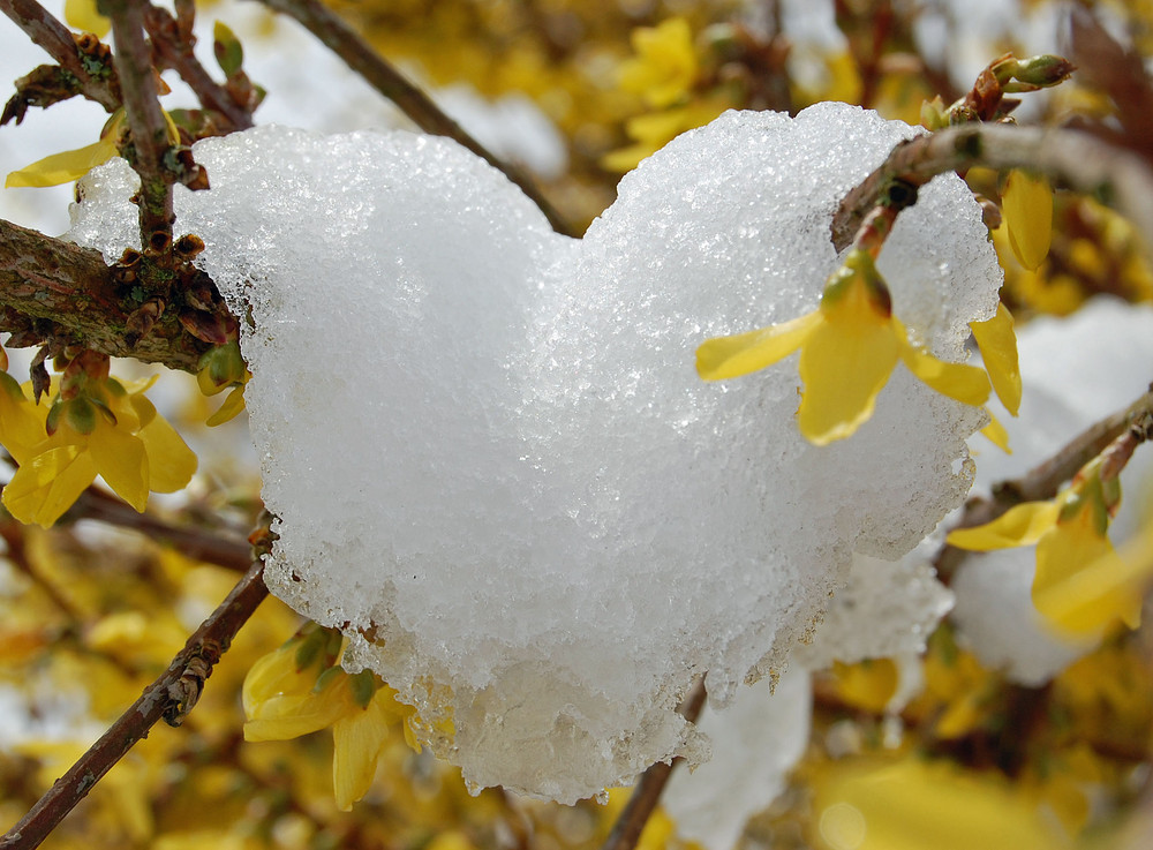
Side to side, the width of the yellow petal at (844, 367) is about 1 cm.
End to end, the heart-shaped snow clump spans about 11 cm.
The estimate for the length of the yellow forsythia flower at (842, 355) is 3 cm.
